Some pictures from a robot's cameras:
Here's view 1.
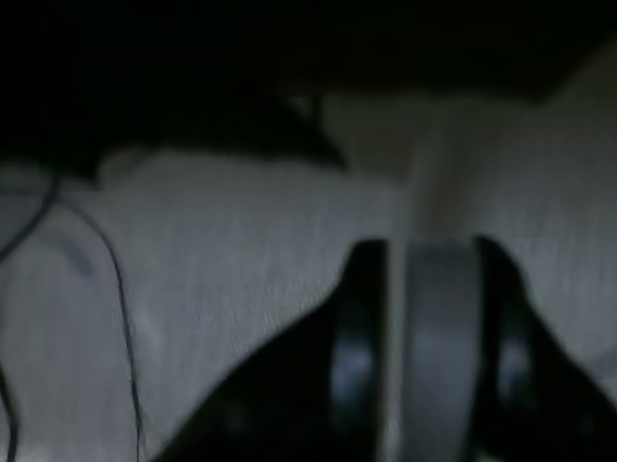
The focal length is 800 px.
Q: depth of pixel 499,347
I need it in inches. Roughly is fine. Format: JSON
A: {"value_in": 4}
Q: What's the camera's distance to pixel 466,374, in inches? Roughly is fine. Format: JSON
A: {"value_in": 3}
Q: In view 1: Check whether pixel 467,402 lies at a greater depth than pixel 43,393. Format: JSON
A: {"value": false}
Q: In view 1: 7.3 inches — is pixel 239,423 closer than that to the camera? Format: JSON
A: {"value": true}
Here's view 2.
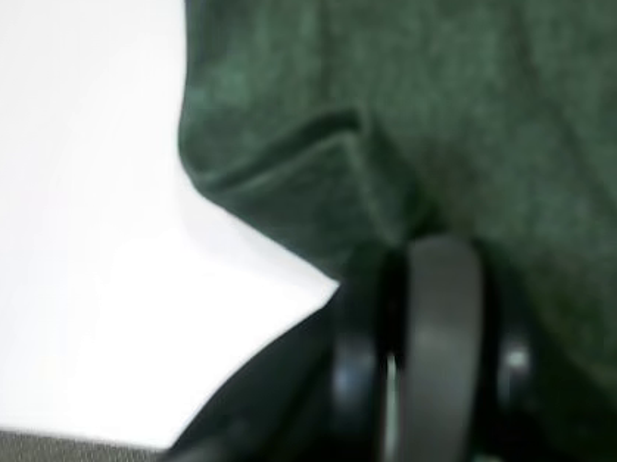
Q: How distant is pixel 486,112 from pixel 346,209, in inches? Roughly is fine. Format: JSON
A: {"value_in": 1}
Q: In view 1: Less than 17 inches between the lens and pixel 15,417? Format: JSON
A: {"value": false}
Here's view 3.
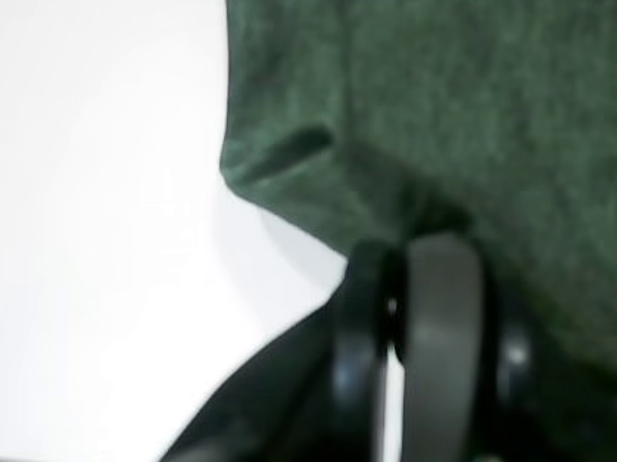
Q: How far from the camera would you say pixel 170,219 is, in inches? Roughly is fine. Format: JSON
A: {"value_in": 6}
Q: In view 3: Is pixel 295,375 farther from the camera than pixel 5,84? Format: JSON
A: {"value": false}
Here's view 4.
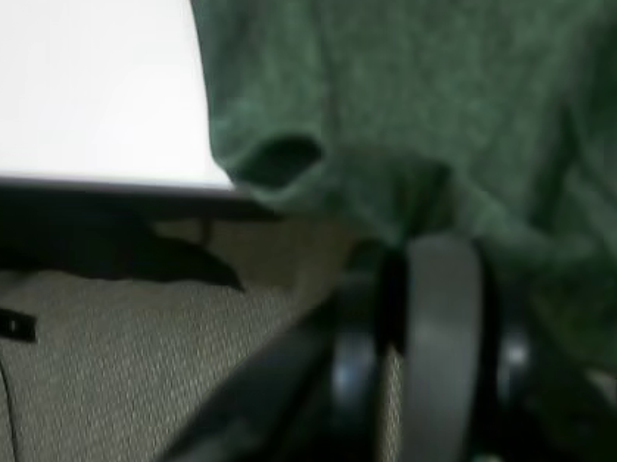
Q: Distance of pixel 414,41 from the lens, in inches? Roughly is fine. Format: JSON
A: {"value_in": 6}
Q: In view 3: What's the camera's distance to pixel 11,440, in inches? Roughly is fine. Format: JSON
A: {"value_in": 6}
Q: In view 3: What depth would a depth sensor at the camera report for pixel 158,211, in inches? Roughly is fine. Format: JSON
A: {"value_in": 6}
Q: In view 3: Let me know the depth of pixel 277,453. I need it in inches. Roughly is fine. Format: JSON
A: {"value_in": 3}
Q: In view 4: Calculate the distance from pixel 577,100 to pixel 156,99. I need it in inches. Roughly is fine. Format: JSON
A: {"value_in": 3}
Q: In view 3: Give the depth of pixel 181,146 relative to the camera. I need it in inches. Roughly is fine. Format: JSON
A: {"value_in": 6}
